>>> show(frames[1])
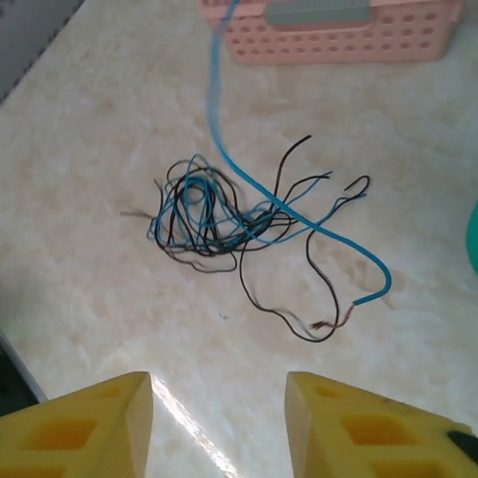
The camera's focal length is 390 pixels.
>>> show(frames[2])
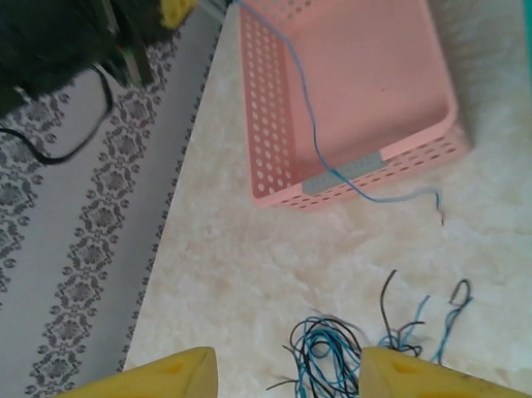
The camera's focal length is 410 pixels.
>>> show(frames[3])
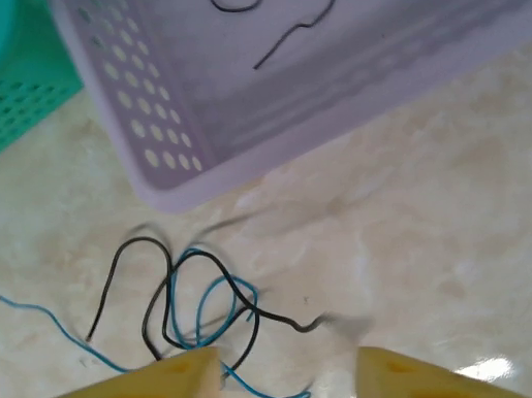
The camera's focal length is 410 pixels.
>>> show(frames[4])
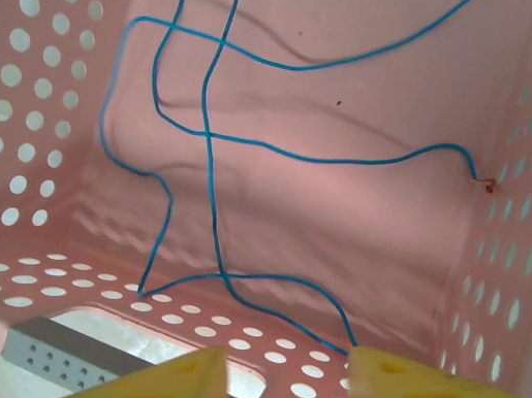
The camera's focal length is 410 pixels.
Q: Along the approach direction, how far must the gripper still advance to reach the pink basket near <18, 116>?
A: Around 10.5 cm
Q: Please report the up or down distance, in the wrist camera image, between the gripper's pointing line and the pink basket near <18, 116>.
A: Up 3.5 cm
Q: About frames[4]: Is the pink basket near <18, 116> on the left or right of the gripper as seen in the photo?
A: Left
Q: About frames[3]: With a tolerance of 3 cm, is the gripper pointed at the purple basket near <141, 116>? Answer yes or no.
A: No
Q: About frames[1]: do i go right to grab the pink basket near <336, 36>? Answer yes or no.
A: Yes
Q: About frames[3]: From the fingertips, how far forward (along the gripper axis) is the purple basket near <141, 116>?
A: Around 11.9 cm
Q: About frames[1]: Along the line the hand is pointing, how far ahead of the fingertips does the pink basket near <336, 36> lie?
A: Around 29.7 cm
